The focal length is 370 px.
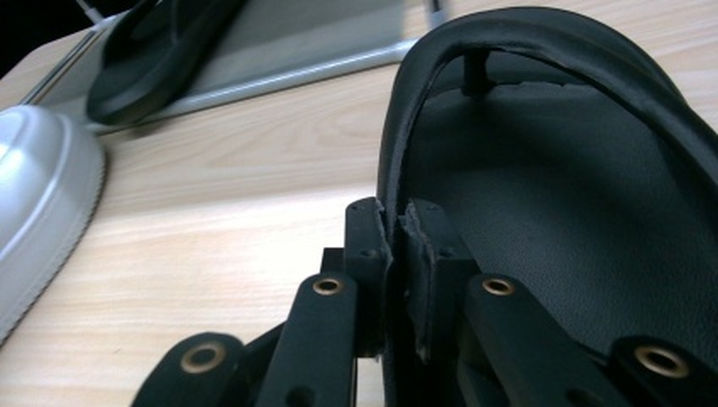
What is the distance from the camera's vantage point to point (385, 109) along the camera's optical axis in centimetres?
21.6

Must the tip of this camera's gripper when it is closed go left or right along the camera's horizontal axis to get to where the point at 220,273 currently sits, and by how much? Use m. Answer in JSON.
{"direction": "left", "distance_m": 0.078}

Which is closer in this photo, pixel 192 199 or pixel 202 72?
pixel 192 199

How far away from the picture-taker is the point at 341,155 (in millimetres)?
206

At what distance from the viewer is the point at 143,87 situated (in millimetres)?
268

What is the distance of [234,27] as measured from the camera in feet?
1.16

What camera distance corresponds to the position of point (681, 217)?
10.1 cm

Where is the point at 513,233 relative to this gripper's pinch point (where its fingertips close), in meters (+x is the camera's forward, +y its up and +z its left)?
(0.013, -0.004, -0.044)

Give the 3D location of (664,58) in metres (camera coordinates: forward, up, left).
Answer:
(0.171, 0.068, -0.144)

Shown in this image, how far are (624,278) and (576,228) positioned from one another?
0.02m

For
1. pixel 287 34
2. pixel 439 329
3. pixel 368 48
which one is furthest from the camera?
pixel 287 34

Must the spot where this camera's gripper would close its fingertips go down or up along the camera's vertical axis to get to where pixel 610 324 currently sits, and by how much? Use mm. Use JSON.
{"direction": "down", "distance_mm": 24}

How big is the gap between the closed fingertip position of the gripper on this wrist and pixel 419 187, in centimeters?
6.0

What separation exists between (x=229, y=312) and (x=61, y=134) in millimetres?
202

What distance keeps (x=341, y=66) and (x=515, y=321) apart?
22.1 centimetres

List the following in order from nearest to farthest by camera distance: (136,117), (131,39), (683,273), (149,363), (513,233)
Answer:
(683,273)
(513,233)
(149,363)
(136,117)
(131,39)

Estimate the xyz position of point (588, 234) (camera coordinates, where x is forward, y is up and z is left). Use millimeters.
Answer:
(110, -9, -69)

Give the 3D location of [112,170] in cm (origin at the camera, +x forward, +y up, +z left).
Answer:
(28.2, 2.5, 19.0)

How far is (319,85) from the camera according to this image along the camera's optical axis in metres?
0.25

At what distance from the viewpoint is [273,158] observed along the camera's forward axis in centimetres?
22.4

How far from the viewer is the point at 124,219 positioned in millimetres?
240

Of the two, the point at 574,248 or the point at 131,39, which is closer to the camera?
the point at 574,248

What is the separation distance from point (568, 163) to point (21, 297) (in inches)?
11.54

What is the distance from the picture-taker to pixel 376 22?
0.27m

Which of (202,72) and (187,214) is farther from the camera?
(202,72)

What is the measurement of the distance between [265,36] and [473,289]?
0.31 m

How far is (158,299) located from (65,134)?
163 millimetres
